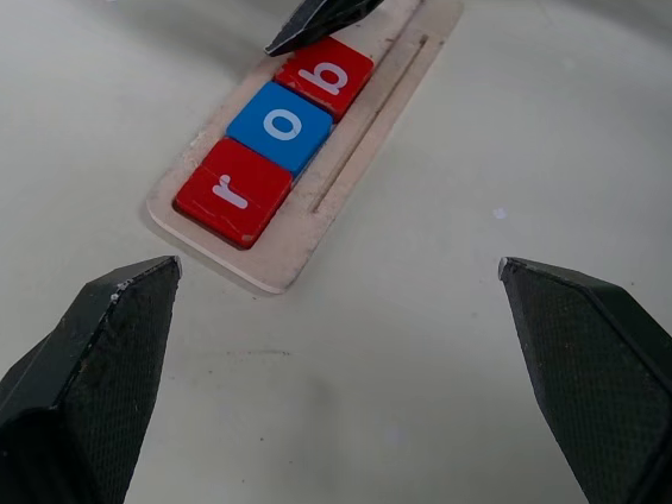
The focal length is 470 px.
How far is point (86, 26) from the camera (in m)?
0.20
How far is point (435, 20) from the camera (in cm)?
21.3
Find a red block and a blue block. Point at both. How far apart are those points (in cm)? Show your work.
Red block: pixel (326, 71), depth ≈ 18.9 cm
Blue block: pixel (278, 125), depth ≈ 17.7 cm
Gap in the image plane ≈ 3.1 cm
Depth gap = 18.9 - 17.7 = 1.2 cm
Total distance = √(gap in the image plane² + depth gap²) = √(3.1² + 1.2²) = 3.3 cm
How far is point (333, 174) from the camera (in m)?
0.18
